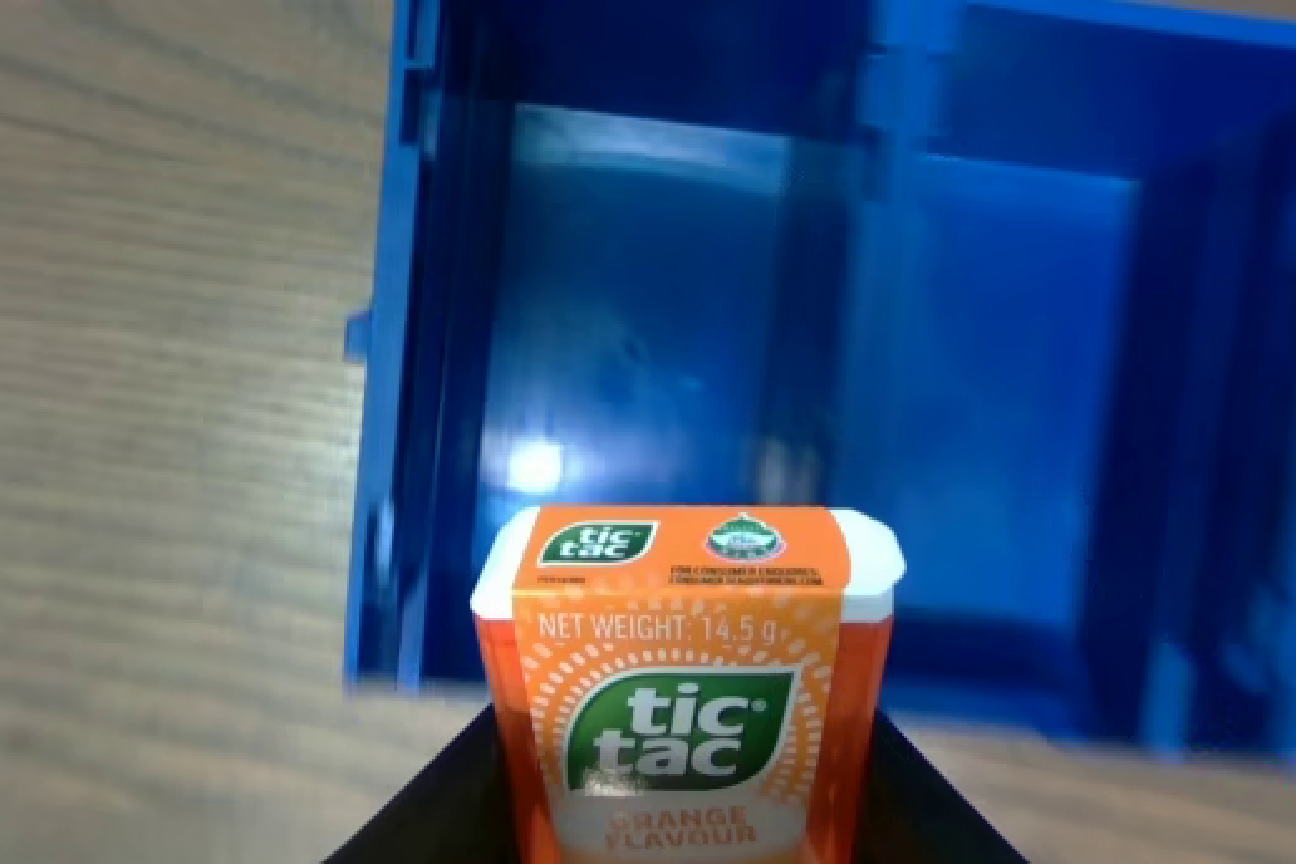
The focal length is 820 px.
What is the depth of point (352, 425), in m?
0.238
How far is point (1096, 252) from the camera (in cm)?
23.8
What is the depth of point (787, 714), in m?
0.071
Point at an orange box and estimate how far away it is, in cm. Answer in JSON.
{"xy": [681, 624], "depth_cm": 6.7}
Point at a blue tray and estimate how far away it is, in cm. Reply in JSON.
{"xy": [995, 272], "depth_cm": 23.7}
